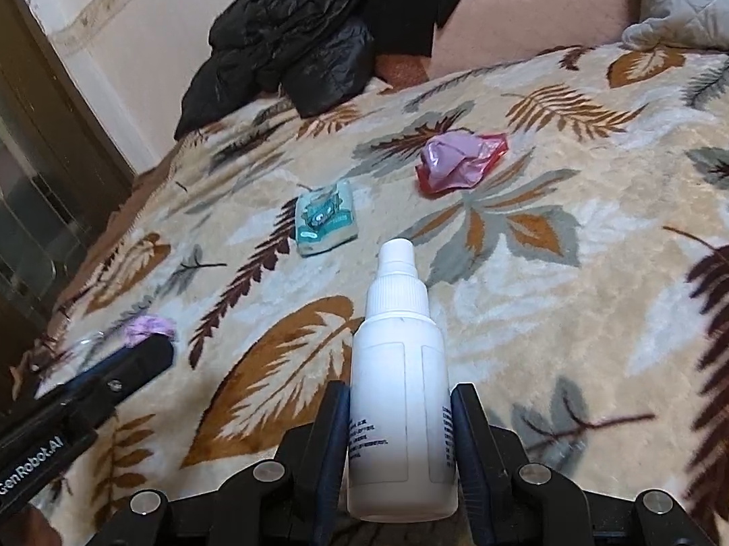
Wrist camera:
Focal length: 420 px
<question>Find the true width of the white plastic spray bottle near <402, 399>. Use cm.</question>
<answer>2.7 centimeters</answer>
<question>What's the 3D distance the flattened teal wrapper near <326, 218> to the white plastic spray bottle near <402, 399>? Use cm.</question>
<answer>27.3 centimeters</answer>
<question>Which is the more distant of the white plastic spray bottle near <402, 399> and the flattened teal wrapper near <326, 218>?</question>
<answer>The flattened teal wrapper</answer>
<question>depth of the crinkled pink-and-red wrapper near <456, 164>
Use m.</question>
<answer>0.324 meters</answer>
